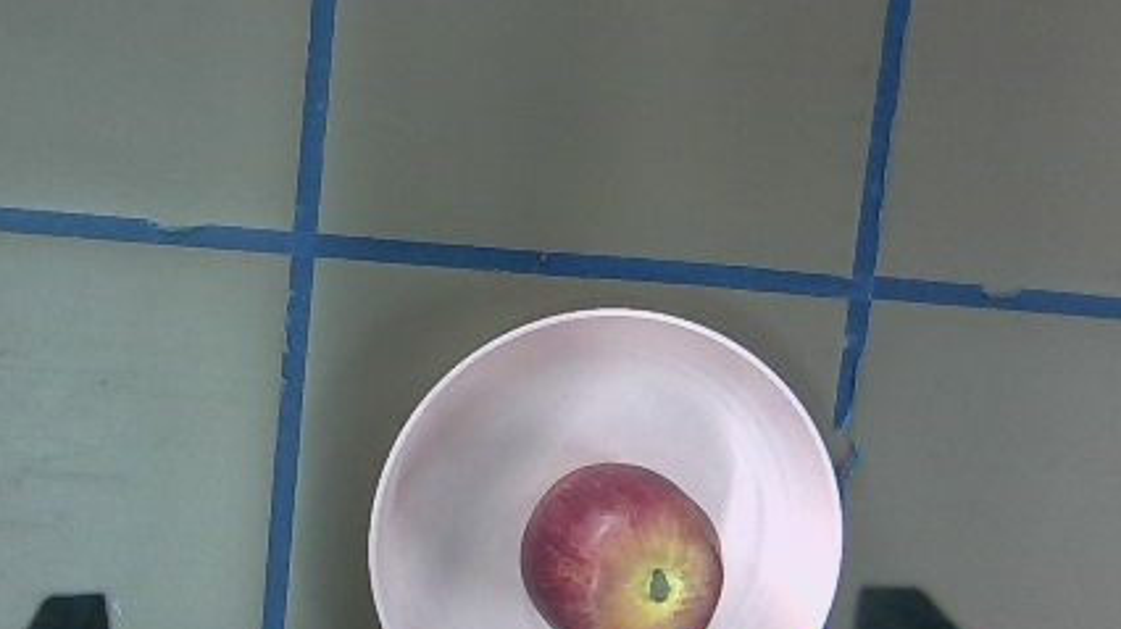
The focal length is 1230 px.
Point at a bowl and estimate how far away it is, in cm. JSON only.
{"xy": [588, 385], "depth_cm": 51.9}
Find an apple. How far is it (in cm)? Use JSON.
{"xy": [622, 569], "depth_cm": 45.6}
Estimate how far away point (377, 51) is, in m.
0.50
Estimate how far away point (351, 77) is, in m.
0.50
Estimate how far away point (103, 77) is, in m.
0.50
